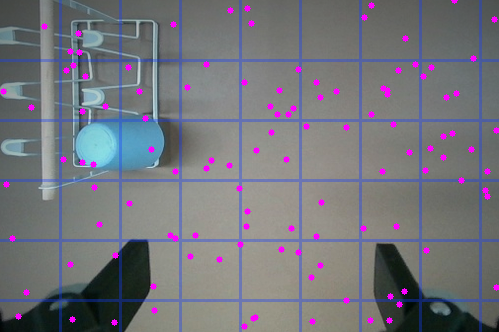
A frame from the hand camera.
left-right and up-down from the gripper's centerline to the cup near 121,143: 0.19m left, then 0.01m up.
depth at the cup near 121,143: 0.45m.
